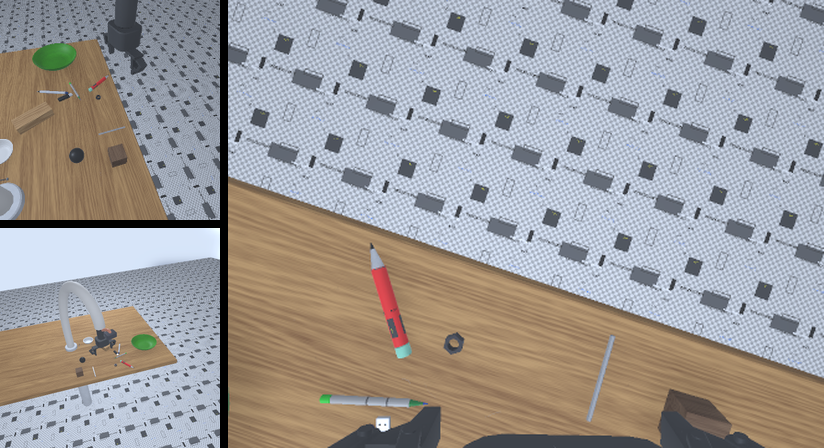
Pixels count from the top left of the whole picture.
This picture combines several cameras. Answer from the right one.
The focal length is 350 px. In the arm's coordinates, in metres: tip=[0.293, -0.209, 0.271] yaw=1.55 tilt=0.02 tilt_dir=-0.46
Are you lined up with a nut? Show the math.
Nut: pixel (451, 348)
Where the gripper would land: (544, 307)
Gap right in the picture ~ -0.086 m
Gap up in the picture ~ -0.041 m
Picture right, in the arm's axes = (cos(yaw), sin(yaw)) = (cos(1.55), sin(1.55)) = (0.021, 1.000)
Picture up, in the arm's axes = (-sin(yaw), cos(yaw)) = (-1.000, 0.021)
Move = gap right * picture right + gap up * picture up = -0.086 * (0.021, 1.000) + (-0.041) * (-1.000, 0.021) = (0.039, -0.087) m
New position = tip + move = (0.293, -0.209) + (0.039, -0.087) = (0.332, -0.296) m
Length of the move = sqrt(0.039**2 + (-0.087)**2) = 0.095 m
Lined up (within 0.02 m)? 0.095 >= 0.02, so no
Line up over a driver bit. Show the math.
Driver bit: pixel (600, 377)
Where the gripper would land: (544, 307)
Gap right in the picture ~ 0.056 m
Gap up in the picture ~ -0.064 m
Picture right, in the arm's axes = (cos(yaw), sin(yaw)) = (cos(1.55), sin(1.55)) = (0.021, 1.000)
Picture up, in the arm's axes = (-sin(yaw), cos(yaw)) = (-1.000, 0.021)
Move = gap right * picture right + gap up * picture up = 0.056 * (0.021, 1.000) + (-0.064) * (-1.000, 0.021) = (0.065, 0.055) m
New position = tip + move = (0.293, -0.209) + (0.065, 0.055) = (0.358, -0.154) m
Length of the move = sqrt(0.065**2 + 0.055**2) = 0.085 m
Lined up before moving (within 0.02 m)? 0.085 >= 0.02, so no
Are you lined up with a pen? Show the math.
Pen: pixel (370, 401)
Where the gripper would land: (544, 307)
Gap right in the picture ~ -0.158 m
Gap up in the picture ~ -0.091 m
Picture right, in the arm's axes = (cos(yaw), sin(yaw)) = (cos(1.55), sin(1.55)) = (0.021, 1.000)
Picture up, in the arm's axes = (-sin(yaw), cos(yaw)) = (-1.000, 0.021)
Move = gap right * picture right + gap up * picture up = -0.158 * (0.021, 1.000) + (-0.091) * (-1.000, 0.021) = (0.088, -0.160) m
New position = tip + move = (0.293, -0.209) + (0.088, -0.160) = (0.381, -0.369) m
Length of the move = sqrt(0.088**2 + (-0.160)**2) = 0.183 m
Lined up (within 0.02 m)? 0.183 >= 0.02, so no
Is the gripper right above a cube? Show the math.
Cube: pixel (698, 413)
Where the gripper would land: (544, 307)
Gap right in the picture ~ 0.134 m
Gap up in the picture ~ -0.077 m
Picture right, in the arm's axes = (cos(yaw), sin(yaw)) = (cos(1.55), sin(1.55)) = (0.021, 1.000)
Picture up, in the arm's axes = (-sin(yaw), cos(yaw)) = (-1.000, 0.021)
Move = gap right * picture right + gap up * picture up = 0.134 * (0.021, 1.000) + (-0.077) * (-1.000, 0.021) = (0.080, 0.132) m
New position = tip + move = (0.293, -0.209) + (0.080, 0.132) = (0.373, -0.077) m
Length of the move = sqrt(0.080**2 + 0.132**2) = 0.154 m
Lined up (within 0.02 m)? 0.154 >= 0.02, so no
